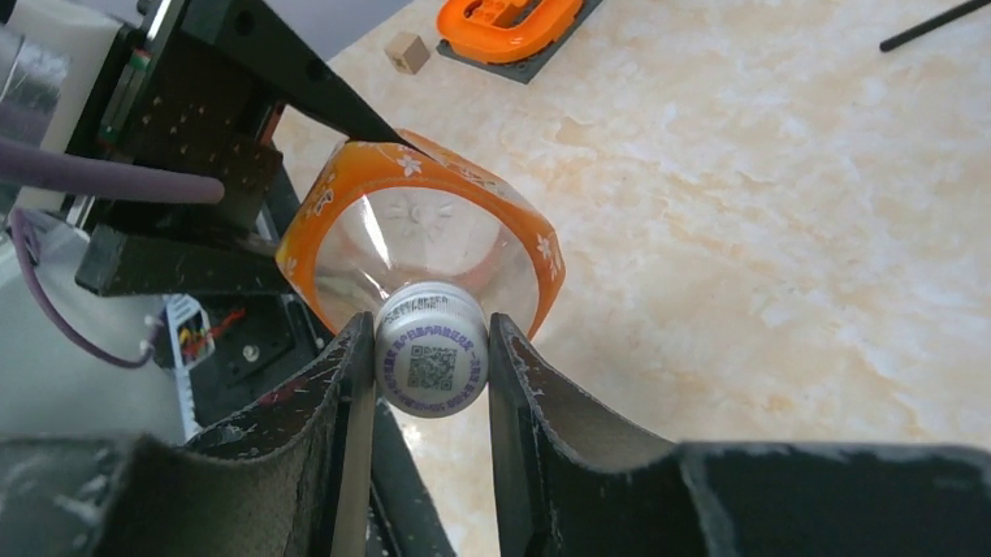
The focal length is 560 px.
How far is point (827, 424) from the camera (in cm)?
30.4
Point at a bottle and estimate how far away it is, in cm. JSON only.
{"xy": [416, 245], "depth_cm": 18.0}
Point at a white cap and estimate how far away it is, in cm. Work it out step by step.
Pixel: (432, 336)
Edges: (431, 281), (431, 417)
Span in pixels = 417 − 281 = 136 px
Physical span ≈ 3.4 cm
Depth = focal length × physical span ÷ span in pixels = 560 × 3.4 ÷ 136 = 14.0 cm
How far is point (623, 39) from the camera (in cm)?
51.4
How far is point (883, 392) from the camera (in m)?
0.301
